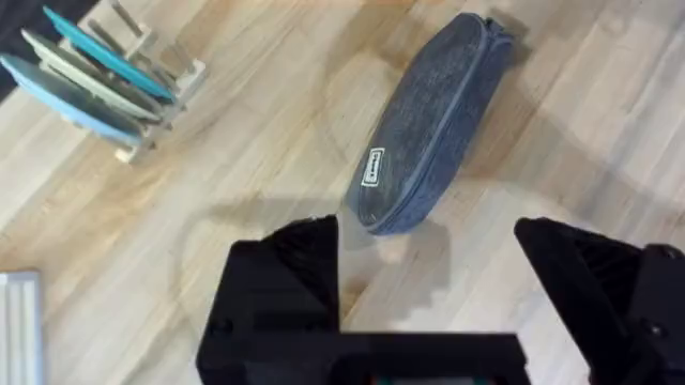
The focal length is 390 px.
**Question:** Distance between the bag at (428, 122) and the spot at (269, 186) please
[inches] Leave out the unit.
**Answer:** 6.8

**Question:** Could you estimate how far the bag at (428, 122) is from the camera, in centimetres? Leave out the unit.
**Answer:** 33.3

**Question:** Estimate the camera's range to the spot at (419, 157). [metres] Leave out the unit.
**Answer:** 0.320

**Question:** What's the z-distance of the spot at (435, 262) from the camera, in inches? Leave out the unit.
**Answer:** 15.9

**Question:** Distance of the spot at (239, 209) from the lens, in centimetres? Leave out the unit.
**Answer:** 39.5

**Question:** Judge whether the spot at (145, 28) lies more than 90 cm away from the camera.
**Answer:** No

